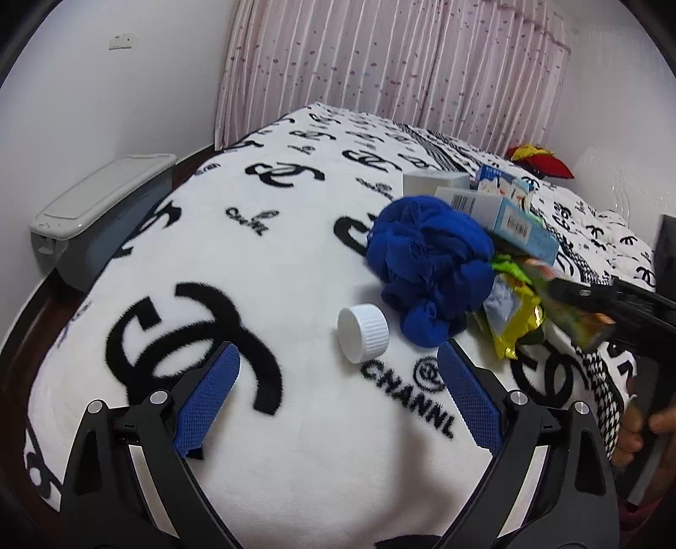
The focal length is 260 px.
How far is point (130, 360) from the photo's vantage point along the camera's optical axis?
10.8 centimetres

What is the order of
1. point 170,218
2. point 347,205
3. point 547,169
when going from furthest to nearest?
point 547,169 → point 347,205 → point 170,218

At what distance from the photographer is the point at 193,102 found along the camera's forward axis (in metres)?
1.381

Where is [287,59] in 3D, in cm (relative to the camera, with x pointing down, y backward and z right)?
(-175.5, -155.1, -42.8)

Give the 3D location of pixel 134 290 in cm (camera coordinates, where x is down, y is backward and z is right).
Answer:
(1.2, -14.5, -14.8)

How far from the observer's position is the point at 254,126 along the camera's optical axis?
193.2cm

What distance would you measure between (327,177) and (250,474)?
34.2cm

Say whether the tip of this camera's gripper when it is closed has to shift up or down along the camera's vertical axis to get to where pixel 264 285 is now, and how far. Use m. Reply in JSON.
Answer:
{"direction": "up", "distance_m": 0.028}

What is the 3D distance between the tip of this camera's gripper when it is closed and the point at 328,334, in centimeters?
2.5

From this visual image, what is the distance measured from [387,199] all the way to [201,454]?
1.075ft

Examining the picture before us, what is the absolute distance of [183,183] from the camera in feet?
0.946

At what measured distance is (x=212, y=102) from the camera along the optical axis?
5.336ft

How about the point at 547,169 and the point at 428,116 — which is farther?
the point at 428,116

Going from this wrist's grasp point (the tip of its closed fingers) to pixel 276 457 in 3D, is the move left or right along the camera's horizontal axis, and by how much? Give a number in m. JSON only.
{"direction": "left", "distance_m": 0.030}

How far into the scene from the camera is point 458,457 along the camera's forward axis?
0.351 ft

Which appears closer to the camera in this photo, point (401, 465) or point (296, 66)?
point (401, 465)

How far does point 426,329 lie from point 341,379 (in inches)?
2.44

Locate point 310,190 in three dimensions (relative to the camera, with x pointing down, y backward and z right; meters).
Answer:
(-0.101, -0.300, -0.035)

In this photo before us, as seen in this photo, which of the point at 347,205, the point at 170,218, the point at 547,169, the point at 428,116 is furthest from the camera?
the point at 428,116

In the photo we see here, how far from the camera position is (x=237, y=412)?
111 mm

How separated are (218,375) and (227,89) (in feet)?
7.889

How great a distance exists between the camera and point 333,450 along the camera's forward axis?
0.107 meters

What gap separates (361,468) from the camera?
0.102m

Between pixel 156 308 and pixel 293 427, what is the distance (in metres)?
0.112

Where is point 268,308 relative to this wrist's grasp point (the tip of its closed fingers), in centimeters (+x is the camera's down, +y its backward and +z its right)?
(-1.3, -2.9, -4.5)

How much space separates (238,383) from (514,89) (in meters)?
2.729

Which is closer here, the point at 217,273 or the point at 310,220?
the point at 217,273
